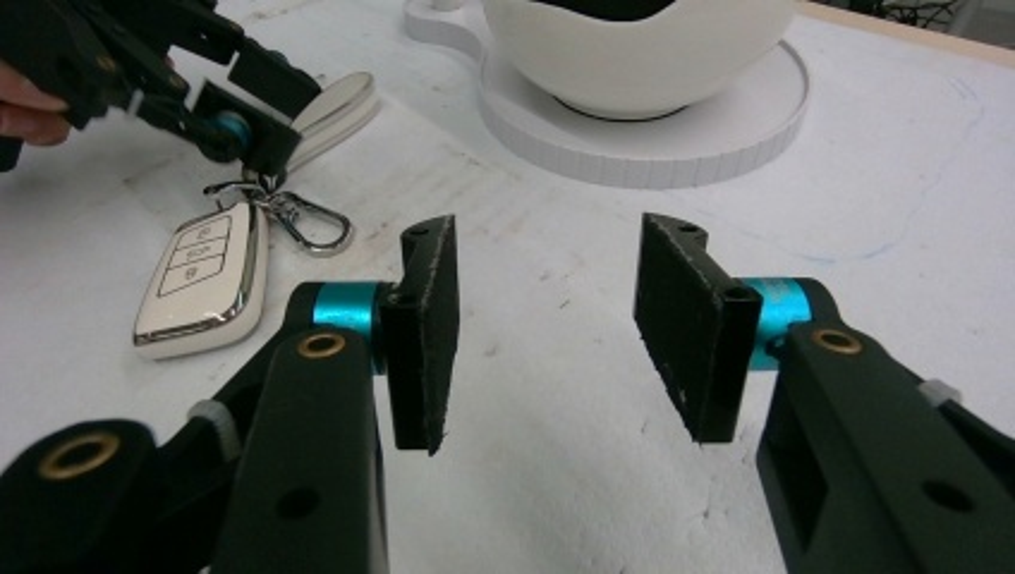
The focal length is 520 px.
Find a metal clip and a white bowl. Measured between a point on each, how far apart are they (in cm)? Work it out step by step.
Metal clip: at (305, 221), depth ~ 22.5 cm
White bowl: at (635, 46), depth ~ 18.5 cm
Gap in the image plane ~ 14.5 cm
Depth gap = 22.5 - 18.5 = 4.0 cm
Total distance = sqrt(gap in the image plane**2 + depth gap**2) = sqrt(14.5**2 + 4.0**2) = 15.0 cm
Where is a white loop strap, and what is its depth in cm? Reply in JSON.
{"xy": [336, 108], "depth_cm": 26.0}
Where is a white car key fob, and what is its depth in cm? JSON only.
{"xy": [199, 278], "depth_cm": 18.9}
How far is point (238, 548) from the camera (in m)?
0.046
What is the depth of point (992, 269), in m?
0.187
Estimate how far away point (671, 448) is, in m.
0.151
